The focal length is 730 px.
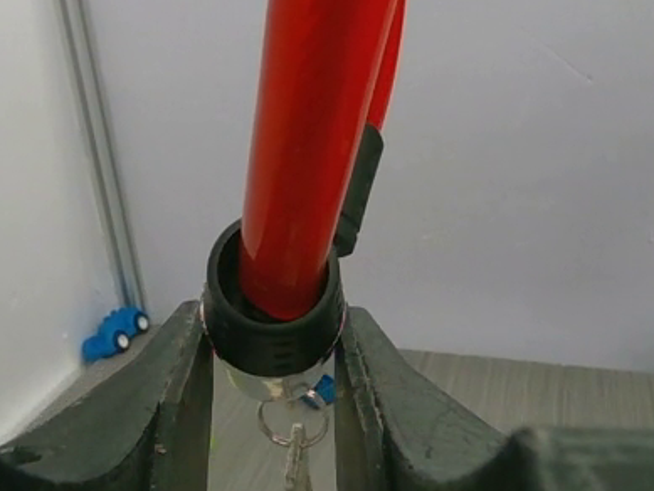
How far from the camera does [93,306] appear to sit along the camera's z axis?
95.4 centimetres

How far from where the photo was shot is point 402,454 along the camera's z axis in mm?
73

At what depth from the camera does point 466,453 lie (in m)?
0.074

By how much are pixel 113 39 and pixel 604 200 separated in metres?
0.597

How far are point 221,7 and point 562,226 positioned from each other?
1.474ft

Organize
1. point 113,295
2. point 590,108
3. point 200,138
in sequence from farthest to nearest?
1. point 113,295
2. point 200,138
3. point 590,108

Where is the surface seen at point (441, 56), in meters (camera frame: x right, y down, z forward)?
(0.118, -0.198, 0.764)

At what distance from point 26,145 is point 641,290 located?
2.309 ft

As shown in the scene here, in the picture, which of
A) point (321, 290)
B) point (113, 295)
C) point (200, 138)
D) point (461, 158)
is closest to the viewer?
point (321, 290)

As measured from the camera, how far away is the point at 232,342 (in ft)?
0.388

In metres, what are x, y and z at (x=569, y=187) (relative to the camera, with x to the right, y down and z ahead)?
(0.253, -0.061, 0.778)

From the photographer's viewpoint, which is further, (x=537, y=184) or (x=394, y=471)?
(x=537, y=184)

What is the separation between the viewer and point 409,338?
0.907 meters

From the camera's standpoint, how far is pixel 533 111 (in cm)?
75.9

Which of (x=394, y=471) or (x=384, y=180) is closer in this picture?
(x=394, y=471)

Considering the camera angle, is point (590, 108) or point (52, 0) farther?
point (52, 0)

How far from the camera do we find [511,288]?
2.763 ft

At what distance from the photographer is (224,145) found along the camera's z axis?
0.885 meters

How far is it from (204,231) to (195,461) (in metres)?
0.849

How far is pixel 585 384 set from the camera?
2.588 ft

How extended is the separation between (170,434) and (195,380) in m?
0.024

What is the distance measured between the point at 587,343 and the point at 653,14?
36.0 centimetres

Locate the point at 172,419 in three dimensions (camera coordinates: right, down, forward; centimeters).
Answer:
(-1.8, 2.1, 8.5)
